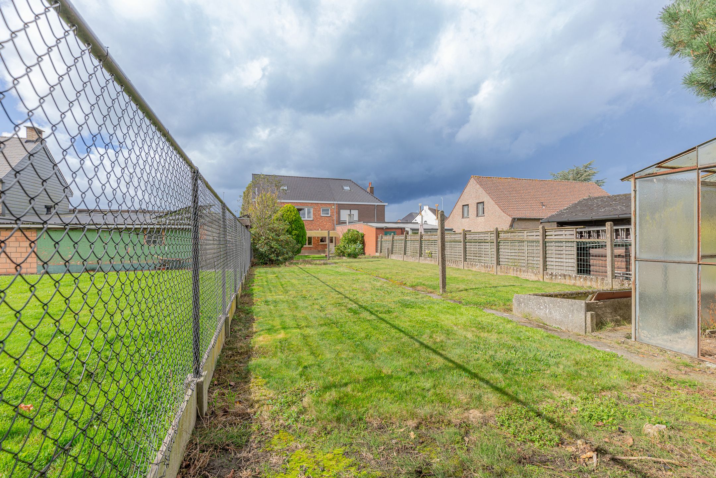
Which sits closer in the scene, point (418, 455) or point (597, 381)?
point (418, 455)

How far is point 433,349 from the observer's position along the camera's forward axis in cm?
493

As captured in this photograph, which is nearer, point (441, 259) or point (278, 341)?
point (278, 341)

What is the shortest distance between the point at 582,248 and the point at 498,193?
15464 millimetres

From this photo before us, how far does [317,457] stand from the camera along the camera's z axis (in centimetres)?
261

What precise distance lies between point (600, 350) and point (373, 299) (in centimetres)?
489

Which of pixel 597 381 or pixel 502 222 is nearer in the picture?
pixel 597 381

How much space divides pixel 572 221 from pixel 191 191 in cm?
1983

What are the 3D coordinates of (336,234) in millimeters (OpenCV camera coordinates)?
(-2027, -431, 33844)

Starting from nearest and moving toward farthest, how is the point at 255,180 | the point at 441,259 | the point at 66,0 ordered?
the point at 66,0 → the point at 441,259 → the point at 255,180

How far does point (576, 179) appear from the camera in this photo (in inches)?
1982

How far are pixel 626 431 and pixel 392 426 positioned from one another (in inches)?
77.9

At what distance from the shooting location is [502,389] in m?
3.68

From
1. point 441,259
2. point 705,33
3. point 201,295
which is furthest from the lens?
point 441,259

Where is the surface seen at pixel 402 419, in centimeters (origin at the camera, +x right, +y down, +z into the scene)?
(40, 159, 310)

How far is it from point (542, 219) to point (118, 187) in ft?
74.7

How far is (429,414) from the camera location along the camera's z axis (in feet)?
10.4

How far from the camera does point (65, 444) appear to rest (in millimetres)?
2422

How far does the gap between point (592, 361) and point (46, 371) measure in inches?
249

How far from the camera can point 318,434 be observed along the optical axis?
2887mm

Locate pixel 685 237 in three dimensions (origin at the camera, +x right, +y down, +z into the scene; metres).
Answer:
(4.79, -0.03, 5.15)

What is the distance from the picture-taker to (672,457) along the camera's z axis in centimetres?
264

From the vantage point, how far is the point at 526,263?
1412 cm
